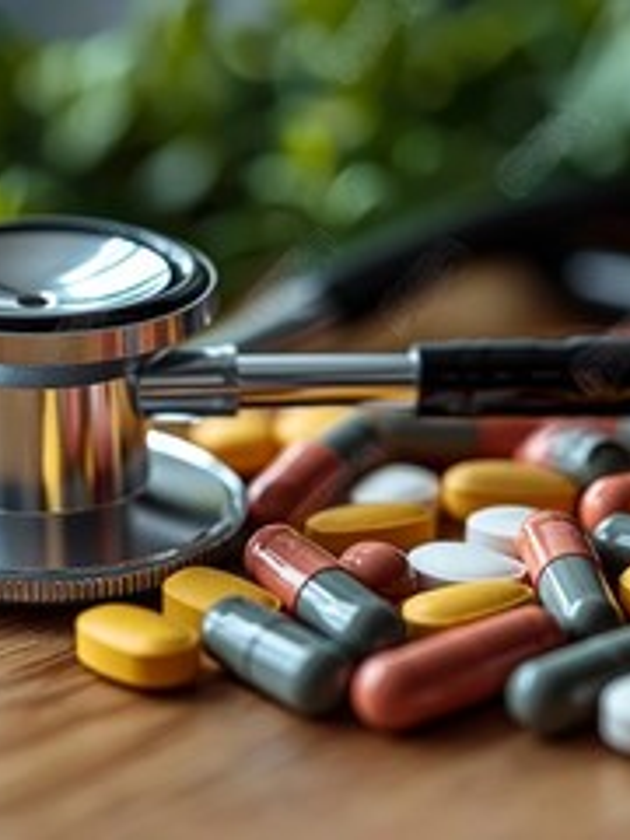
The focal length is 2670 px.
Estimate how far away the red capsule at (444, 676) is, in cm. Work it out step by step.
Edge pixels: (351, 707), (562, 632)
Real size ~ 2.1 cm
Size in the image = sqrt((562 - 351)**2 + (707 - 632)**2) = 224 px
Depth = focal length * real size / size in the image = 2670 * 2.1 / 224 = 25.0 cm
